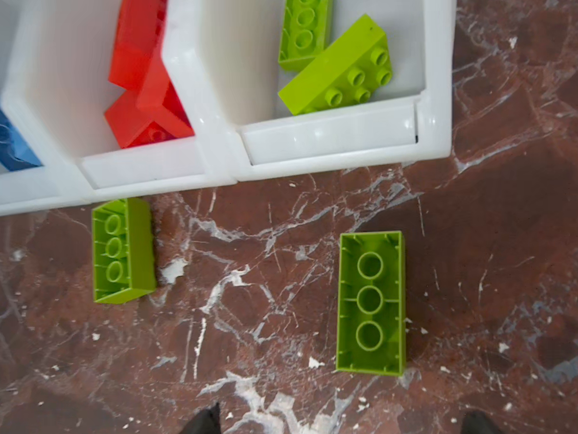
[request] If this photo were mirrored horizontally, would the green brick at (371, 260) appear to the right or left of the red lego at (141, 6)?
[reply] left
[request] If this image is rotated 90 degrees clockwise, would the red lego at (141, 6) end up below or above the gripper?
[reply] above
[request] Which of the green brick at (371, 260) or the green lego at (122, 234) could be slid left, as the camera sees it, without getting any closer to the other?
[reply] the green lego
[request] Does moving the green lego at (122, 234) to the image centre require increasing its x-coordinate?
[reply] yes
